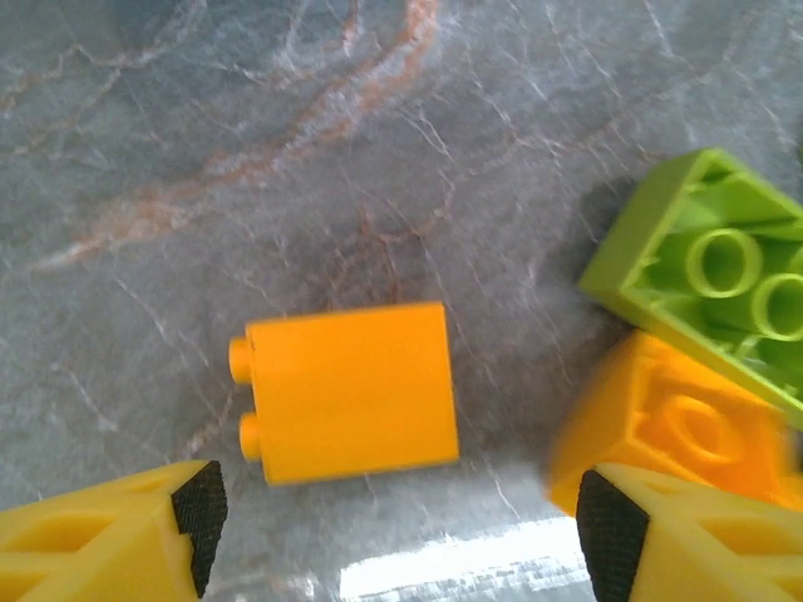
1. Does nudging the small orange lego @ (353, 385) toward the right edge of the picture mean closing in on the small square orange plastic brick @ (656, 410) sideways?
yes
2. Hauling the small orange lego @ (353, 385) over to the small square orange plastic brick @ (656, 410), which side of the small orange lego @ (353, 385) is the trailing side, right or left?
left
